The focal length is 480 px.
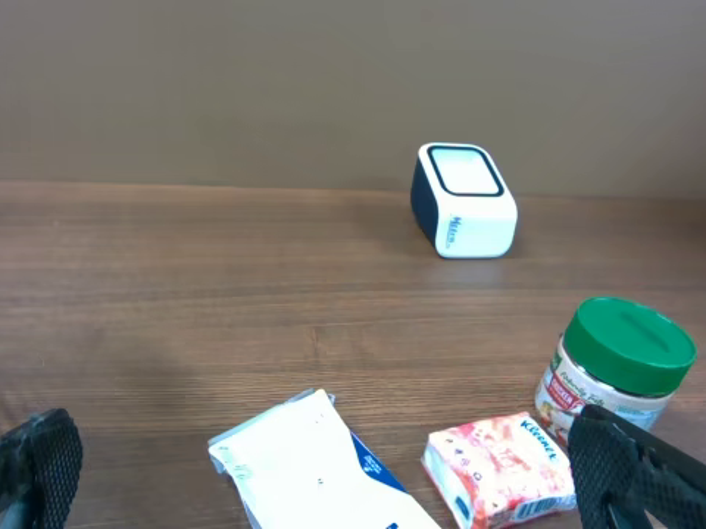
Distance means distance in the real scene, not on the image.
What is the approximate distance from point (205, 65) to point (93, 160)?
0.181 meters

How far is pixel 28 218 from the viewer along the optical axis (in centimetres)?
48.4

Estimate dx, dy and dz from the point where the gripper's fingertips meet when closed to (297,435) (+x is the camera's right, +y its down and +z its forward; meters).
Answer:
(-0.025, 0.061, 0.169)

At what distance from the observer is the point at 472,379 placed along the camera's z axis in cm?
36.1

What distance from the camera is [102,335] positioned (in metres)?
0.351

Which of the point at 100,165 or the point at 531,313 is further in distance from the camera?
the point at 100,165

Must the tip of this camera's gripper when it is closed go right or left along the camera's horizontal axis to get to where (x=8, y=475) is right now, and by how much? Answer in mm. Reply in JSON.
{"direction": "left", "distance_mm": 46}

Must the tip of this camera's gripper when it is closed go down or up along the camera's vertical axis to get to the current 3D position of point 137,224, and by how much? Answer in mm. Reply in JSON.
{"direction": "up", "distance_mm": 77}

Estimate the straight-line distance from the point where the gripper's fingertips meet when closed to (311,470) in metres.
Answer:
0.172

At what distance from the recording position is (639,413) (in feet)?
0.929

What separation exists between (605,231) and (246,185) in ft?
1.511

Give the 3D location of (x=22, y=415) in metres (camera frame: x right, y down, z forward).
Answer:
(-0.205, 0.094, 0.283)

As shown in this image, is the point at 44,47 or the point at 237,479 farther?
the point at 44,47

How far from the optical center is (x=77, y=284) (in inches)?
15.79

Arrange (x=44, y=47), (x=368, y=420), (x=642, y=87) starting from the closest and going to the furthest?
(x=368, y=420)
(x=44, y=47)
(x=642, y=87)

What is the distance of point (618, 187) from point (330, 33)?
1.560 ft

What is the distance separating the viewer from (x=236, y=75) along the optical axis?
53.7 cm

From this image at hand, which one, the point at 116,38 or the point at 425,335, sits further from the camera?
the point at 116,38

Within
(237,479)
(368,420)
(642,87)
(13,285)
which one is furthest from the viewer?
(642,87)

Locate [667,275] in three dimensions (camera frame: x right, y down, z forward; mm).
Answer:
(345, 12, 540)

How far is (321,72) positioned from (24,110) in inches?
13.35

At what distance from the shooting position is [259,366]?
34.5 cm

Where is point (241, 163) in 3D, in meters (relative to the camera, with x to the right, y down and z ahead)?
(-0.140, -0.126, 0.594)

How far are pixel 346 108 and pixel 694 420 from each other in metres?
0.456

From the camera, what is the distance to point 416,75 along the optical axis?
0.575m

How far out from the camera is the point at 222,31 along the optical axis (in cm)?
50.9

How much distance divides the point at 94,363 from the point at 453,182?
375mm
